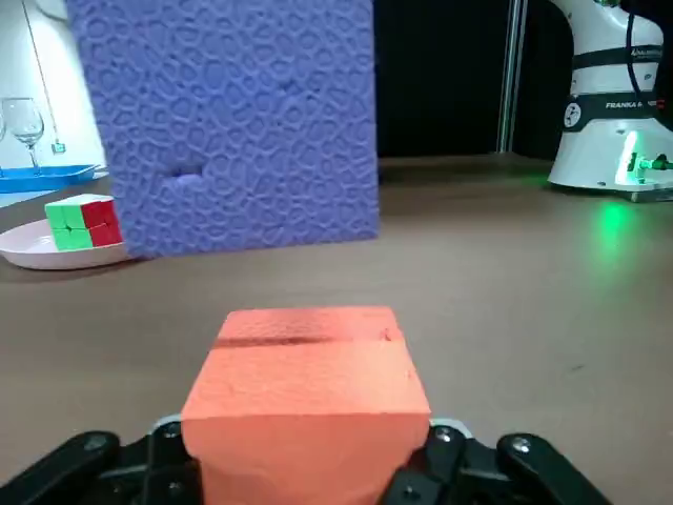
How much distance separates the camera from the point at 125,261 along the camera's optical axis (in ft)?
1.312

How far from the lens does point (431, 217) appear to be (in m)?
0.537

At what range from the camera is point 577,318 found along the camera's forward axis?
0.881 ft

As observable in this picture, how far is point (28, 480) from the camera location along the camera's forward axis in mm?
88

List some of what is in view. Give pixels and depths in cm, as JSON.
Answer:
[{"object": "orange block", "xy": [310, 389], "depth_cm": 9.9}]

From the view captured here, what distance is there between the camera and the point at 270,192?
0.270ft

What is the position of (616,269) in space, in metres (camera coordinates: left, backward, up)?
(-0.239, -0.348, -0.010)

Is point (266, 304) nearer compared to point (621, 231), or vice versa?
point (266, 304)

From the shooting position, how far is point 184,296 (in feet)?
1.039

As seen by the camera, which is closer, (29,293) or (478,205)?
(29,293)

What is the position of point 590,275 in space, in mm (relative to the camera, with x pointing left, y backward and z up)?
(-211, -339, -14)

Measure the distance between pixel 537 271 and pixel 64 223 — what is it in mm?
450

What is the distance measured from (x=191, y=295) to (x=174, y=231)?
0.824ft

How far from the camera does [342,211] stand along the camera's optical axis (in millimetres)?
85

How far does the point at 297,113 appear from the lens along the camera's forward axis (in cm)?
8.3

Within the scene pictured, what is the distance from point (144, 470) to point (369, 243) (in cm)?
36.4

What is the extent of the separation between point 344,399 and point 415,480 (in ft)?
0.077

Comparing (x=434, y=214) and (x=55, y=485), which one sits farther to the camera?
(x=434, y=214)
